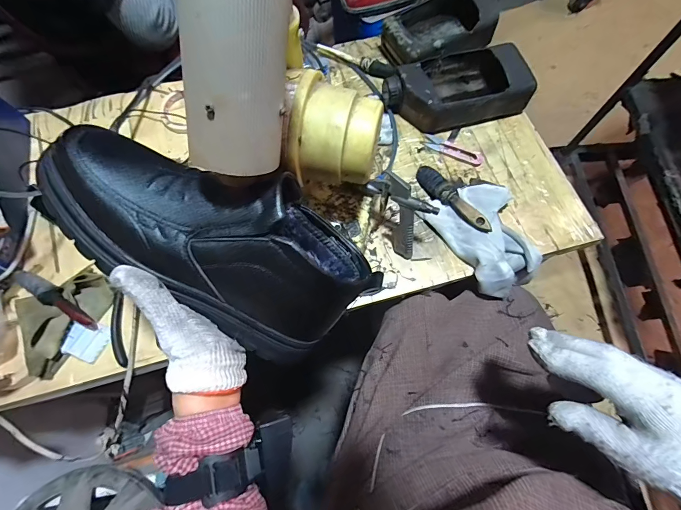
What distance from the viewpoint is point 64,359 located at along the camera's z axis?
0.464 m

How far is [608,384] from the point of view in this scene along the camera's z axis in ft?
0.863

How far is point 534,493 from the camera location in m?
0.260

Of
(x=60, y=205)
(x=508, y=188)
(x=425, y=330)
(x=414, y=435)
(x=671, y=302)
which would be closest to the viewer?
(x=60, y=205)

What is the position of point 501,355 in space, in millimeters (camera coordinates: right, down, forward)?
(206, 129, 438)

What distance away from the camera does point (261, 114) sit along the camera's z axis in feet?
0.725

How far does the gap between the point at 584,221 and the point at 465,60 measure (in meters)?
0.345

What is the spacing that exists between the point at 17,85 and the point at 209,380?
4.589 ft

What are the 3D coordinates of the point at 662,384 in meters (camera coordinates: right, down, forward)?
(0.242, 0.097, 0.256)

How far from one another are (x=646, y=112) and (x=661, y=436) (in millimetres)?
833

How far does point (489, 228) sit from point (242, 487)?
0.417 m

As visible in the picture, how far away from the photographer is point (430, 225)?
1.685ft

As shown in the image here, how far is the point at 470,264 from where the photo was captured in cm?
48.8

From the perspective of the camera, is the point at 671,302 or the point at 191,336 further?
the point at 671,302

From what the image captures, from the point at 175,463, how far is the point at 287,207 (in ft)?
0.743

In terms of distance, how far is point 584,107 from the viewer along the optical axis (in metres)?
1.329

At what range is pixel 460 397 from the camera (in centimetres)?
44.5

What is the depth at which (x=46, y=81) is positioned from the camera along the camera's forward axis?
111.8cm

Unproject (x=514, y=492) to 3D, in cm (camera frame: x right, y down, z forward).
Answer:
(13.0, 17.7, 25.5)

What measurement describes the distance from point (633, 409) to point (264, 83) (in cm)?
34.9

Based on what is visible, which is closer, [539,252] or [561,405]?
[561,405]

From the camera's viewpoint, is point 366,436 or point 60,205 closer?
point 60,205

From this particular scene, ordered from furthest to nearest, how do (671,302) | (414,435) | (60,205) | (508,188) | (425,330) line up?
(671,302) > (508,188) > (425,330) > (414,435) > (60,205)
